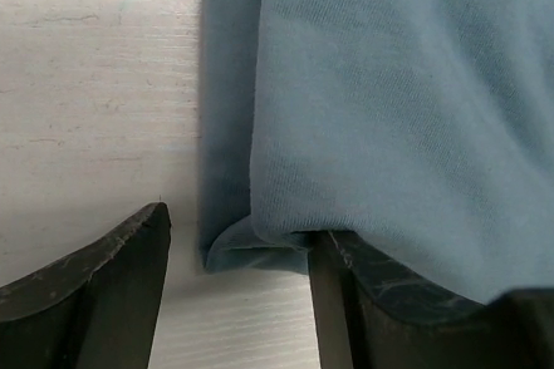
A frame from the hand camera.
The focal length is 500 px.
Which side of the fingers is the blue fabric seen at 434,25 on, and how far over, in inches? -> 2.2 in right.
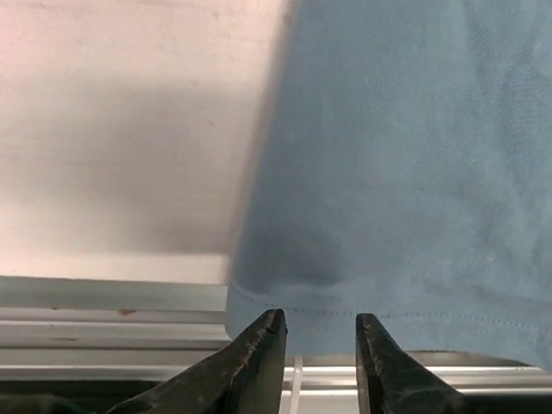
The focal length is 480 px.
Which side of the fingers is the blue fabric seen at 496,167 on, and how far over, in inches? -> 2.2 in right.
